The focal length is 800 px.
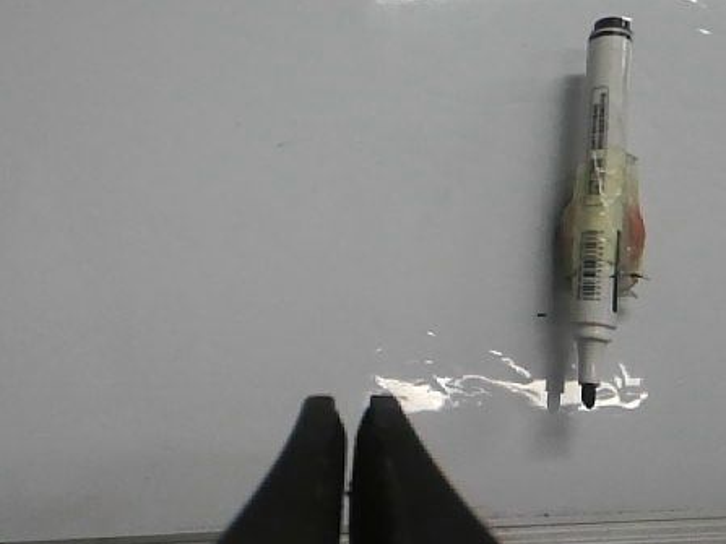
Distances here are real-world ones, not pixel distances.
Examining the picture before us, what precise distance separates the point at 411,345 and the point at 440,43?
0.116 meters

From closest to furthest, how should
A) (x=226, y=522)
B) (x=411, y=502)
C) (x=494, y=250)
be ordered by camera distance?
(x=411, y=502) → (x=226, y=522) → (x=494, y=250)

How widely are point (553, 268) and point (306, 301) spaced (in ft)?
0.292

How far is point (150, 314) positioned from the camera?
0.907ft

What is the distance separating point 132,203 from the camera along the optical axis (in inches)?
11.18

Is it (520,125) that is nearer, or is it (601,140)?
(601,140)

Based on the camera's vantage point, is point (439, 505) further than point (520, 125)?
No

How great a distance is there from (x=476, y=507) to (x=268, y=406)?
0.077 metres

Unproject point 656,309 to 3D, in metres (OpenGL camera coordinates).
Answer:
(0.104, -0.013, -0.288)

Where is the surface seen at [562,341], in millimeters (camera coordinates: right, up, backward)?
(70, -24, -283)

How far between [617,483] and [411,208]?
0.116 metres

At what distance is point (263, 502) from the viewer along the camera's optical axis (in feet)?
0.278

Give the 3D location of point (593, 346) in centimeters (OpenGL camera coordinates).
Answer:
(7.4, -2.4, -26.0)

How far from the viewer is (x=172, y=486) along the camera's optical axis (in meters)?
0.266

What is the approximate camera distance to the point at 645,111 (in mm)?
302

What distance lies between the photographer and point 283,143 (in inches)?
11.48

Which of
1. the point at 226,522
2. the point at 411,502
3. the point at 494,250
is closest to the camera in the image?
the point at 411,502

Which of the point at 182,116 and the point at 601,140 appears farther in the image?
the point at 182,116

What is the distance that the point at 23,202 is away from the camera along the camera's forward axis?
0.282 m

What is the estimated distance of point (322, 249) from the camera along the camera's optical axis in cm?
28.4

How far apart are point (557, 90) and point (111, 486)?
21.2cm

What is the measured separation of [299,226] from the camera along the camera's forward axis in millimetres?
286

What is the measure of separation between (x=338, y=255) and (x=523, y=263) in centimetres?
6.6
